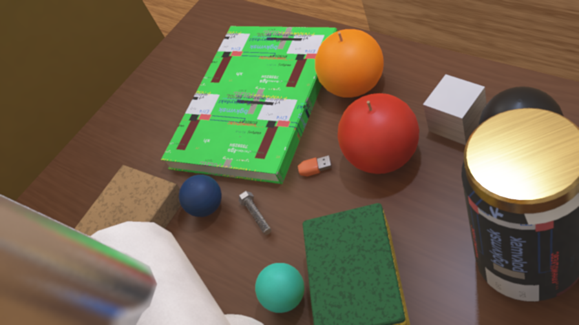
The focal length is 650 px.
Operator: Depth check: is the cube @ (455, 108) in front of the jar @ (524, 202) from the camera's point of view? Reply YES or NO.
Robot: NO.
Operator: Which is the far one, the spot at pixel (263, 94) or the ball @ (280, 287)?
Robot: spot at pixel (263, 94)
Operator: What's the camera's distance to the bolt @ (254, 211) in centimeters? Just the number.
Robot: 59.5
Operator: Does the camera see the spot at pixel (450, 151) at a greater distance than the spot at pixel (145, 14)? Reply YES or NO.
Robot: NO.
